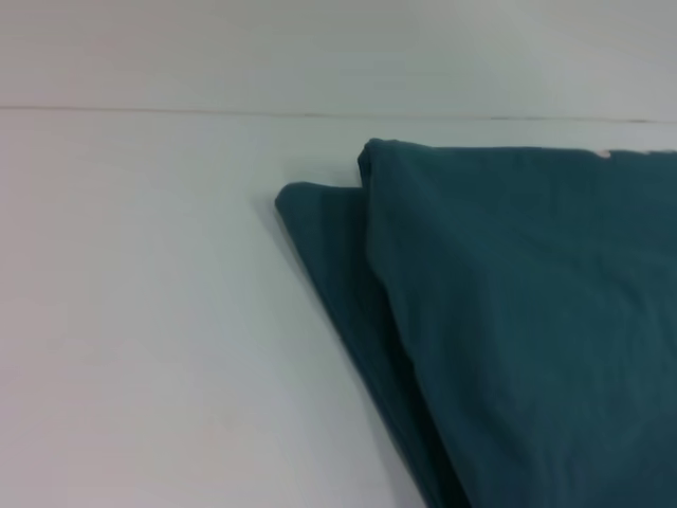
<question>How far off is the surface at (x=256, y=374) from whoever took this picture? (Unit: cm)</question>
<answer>25.3cm</answer>
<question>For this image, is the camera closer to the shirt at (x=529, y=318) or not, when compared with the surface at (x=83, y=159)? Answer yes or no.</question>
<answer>yes</answer>
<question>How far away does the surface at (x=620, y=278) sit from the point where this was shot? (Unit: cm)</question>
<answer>31.2cm</answer>
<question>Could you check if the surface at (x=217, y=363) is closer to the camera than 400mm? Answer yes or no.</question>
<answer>yes</answer>
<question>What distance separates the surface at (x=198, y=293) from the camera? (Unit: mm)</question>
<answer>274mm</answer>
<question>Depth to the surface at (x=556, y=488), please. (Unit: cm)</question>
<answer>23.4cm</answer>
